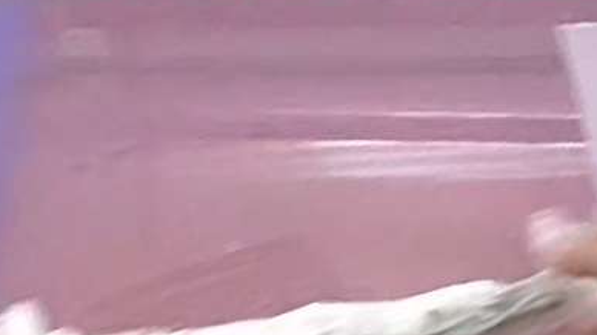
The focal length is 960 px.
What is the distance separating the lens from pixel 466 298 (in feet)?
1.439

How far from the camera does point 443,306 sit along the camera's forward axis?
434 millimetres

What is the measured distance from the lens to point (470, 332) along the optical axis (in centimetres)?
43.3

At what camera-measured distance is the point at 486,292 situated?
0.442m

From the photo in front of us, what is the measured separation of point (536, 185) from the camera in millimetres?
730

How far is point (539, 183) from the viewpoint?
0.729 m
